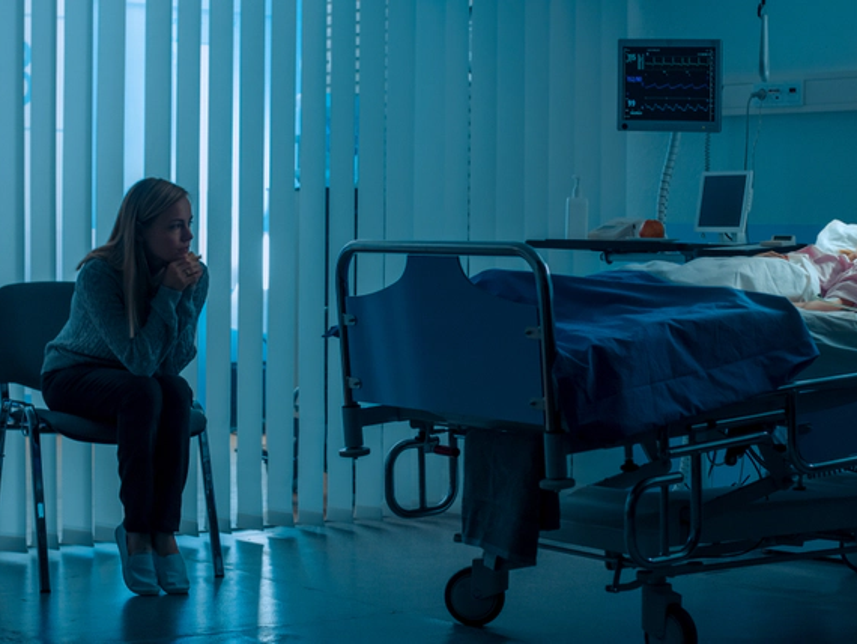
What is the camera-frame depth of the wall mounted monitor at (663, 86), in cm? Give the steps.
Edge pixels: (617, 86), (721, 86)
True size across the view ≈ 30.8 cm
Size in the image = 721 - 617 = 104 px
Focal length ≈ 1270 px
Distance from the camera = focal length * true size / size in the image = 1270 * 30.8 / 104 = 376.1 cm
